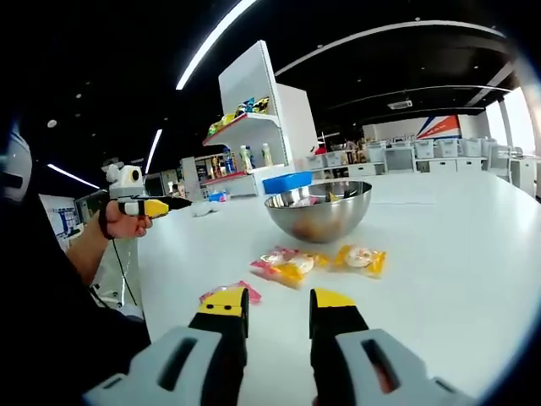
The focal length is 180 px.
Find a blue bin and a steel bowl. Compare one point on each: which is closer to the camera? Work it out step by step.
Blue bin: at (276, 185), depth ≈ 102.5 cm
Steel bowl: at (324, 211), depth ≈ 23.6 cm
Comparison: 23.6 < 102.5
Closer: steel bowl
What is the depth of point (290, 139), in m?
2.963
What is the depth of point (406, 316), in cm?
11.0
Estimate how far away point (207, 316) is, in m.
0.062
